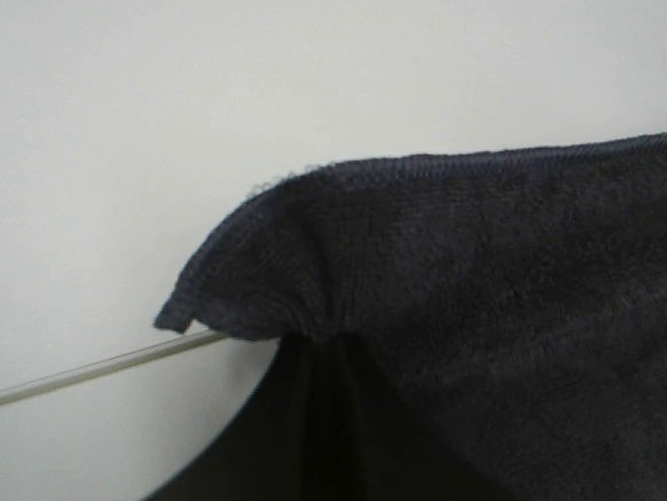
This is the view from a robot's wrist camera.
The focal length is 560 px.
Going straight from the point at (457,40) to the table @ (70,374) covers 22.8 centimeters.
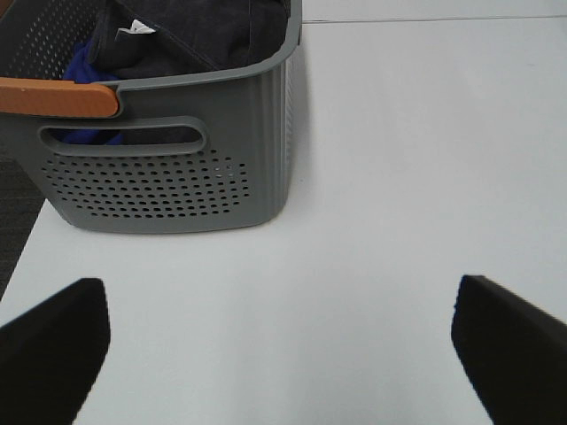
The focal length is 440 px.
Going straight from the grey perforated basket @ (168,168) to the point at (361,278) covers 19.8 centimeters.
